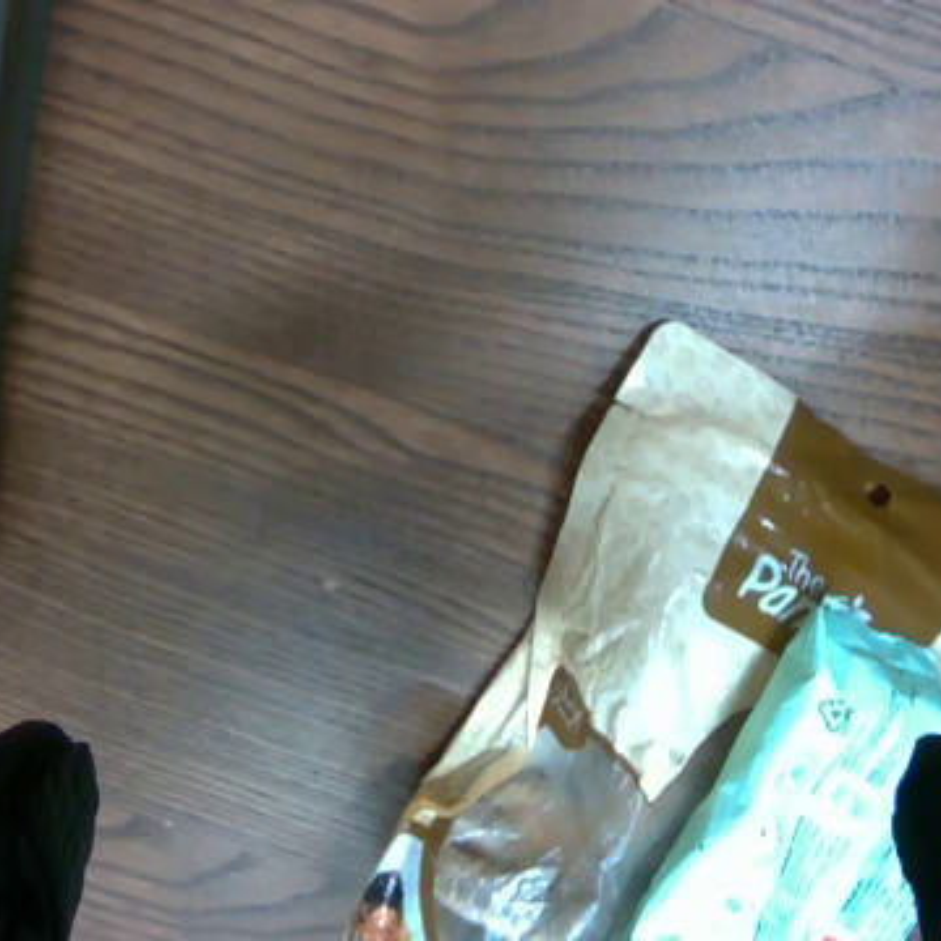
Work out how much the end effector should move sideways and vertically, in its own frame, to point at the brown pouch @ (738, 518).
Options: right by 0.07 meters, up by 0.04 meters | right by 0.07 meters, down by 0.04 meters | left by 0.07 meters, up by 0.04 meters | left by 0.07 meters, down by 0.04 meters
right by 0.07 meters, down by 0.04 meters
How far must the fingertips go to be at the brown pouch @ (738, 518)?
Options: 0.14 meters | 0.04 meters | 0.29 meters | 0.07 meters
0.14 meters
